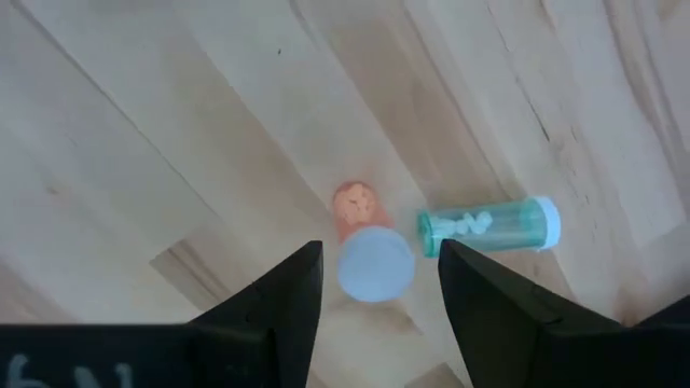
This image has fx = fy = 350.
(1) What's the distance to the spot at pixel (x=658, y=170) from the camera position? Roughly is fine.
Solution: about 19 cm
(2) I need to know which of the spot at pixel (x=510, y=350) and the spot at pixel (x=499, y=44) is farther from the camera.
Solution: the spot at pixel (x=499, y=44)
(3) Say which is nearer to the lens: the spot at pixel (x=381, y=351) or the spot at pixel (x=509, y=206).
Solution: the spot at pixel (x=509, y=206)
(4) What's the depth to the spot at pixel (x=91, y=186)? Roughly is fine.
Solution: about 16 cm
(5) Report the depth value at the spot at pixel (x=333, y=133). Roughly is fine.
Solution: about 16 cm
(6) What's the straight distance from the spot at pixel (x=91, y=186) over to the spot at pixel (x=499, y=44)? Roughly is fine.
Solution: about 19 cm
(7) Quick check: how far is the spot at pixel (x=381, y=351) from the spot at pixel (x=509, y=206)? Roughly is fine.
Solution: about 11 cm
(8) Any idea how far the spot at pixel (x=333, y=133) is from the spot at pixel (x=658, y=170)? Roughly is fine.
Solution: about 18 cm
